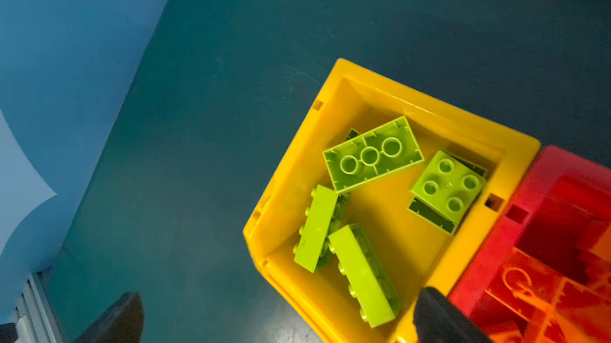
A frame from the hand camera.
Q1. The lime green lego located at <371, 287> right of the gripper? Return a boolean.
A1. True

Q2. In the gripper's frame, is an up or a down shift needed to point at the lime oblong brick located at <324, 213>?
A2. Down

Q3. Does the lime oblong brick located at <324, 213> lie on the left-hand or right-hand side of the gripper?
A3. Right

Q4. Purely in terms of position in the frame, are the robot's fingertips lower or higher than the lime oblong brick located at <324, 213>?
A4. Lower

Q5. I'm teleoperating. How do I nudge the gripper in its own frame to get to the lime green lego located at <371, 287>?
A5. 7.6 cm right, then 9.4 cm down, then 8.0 cm forward

